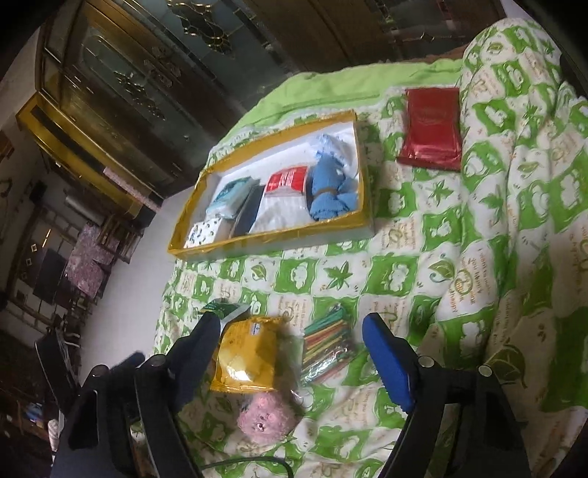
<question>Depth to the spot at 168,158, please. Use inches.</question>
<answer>67.6 in</answer>
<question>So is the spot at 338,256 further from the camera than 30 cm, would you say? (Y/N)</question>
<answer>N</answer>
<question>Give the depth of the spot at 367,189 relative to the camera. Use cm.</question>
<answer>19.1 cm</answer>
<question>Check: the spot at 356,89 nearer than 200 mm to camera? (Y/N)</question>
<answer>N</answer>
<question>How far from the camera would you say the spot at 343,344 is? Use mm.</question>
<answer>161 mm</answer>
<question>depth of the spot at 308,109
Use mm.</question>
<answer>323 mm</answer>
